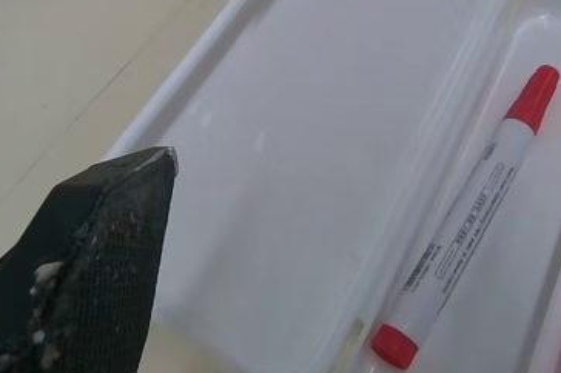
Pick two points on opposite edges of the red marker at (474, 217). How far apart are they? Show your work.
Actual span ~ 1.4 cm
Endpoints: (453, 205), (489, 226)
Apparent span = sqrt((489 - 453)**2 + (226 - 205)**2) = 42 px
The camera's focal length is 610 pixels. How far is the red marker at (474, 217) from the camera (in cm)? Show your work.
Distance = focal length * actual span / apparent span = 610 * 1.4 / 42 = 20.3 cm
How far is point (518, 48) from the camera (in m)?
0.258
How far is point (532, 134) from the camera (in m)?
0.224
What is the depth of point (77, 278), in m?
0.065
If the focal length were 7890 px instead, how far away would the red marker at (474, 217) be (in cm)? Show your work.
Distance = focal length * actual span / apparent span = 7890 * 1.4 / 42 = 263.0 cm
